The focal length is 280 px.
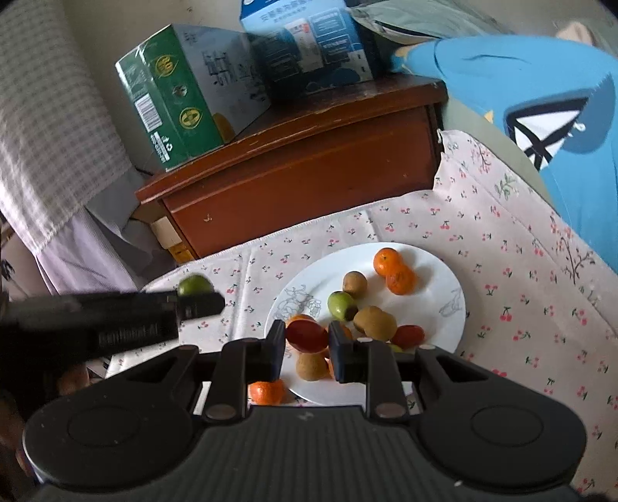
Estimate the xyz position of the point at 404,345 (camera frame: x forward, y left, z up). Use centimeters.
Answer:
(22.8, -8.4, -7.3)

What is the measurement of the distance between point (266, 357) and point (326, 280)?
24.7 centimetres

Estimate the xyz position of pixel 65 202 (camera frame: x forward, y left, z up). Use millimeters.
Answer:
(467, 534, 127)

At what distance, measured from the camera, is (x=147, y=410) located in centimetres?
5.1

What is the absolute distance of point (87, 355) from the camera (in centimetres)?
9.4

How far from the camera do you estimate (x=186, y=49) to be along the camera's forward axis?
282 millimetres

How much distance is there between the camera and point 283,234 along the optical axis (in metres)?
0.46

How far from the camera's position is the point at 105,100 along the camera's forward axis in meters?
0.59

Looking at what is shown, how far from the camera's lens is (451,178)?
36.6 cm

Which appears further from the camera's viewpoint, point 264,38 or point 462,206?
point 264,38

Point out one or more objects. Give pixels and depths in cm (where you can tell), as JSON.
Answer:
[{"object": "orange", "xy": [267, 392], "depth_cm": 23.2}, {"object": "red oval fruit", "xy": [306, 335], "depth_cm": 13.5}, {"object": "plate", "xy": [437, 313], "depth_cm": 24.9}, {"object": "green fruit", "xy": [195, 285]}]

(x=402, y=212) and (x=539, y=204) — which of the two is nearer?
(x=539, y=204)

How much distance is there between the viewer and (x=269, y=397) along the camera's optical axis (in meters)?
0.23

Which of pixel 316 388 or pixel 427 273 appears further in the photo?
pixel 427 273

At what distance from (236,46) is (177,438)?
1.996 feet

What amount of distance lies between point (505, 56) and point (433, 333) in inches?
10.35

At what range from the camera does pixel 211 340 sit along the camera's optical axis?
13.39 inches

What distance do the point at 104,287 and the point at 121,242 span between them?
0.13 meters
